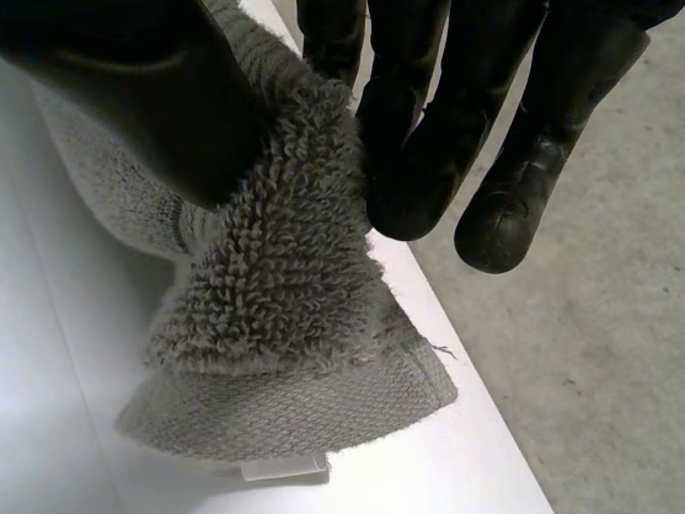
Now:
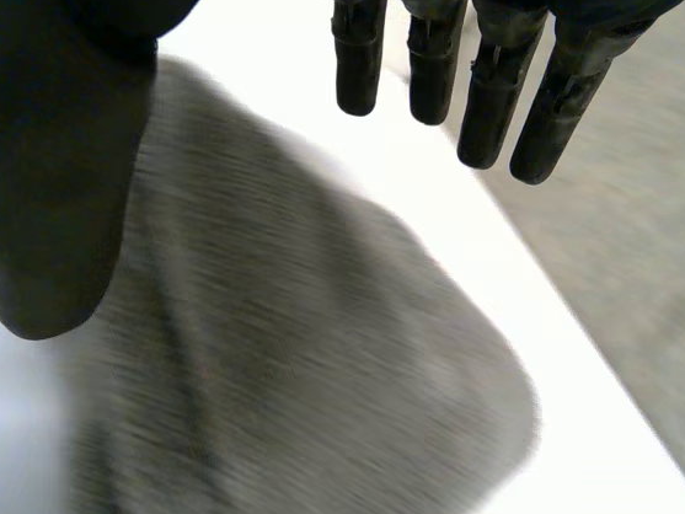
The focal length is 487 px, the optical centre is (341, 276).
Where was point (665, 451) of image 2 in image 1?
[414, 261]
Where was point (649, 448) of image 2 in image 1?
[397, 255]
